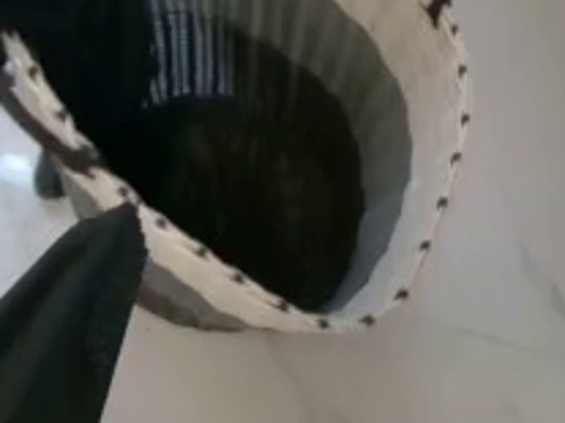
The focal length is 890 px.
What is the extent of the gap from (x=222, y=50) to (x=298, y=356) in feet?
1.30

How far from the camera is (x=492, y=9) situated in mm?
1353

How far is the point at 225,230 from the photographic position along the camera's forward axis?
3.765 ft

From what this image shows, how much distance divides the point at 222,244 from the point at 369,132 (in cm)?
25.4

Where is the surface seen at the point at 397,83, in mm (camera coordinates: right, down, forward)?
(121, -132, 907)

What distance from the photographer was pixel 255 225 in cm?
114.8

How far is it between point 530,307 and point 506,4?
1.581 ft

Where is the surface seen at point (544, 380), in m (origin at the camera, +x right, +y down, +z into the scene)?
(0.370, 0.238, 1.195)

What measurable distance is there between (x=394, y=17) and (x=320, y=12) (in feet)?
0.41

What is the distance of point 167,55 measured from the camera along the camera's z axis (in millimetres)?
1111

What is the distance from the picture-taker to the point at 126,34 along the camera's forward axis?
788mm

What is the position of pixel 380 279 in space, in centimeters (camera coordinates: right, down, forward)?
(9.3, 6.3, 80.6)

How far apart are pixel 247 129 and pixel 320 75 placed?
15.2 cm

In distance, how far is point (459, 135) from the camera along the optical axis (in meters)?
0.76

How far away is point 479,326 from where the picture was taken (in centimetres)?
119.8

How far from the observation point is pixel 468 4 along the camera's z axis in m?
1.35

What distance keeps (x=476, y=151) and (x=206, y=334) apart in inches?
18.49

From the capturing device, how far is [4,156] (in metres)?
1.15
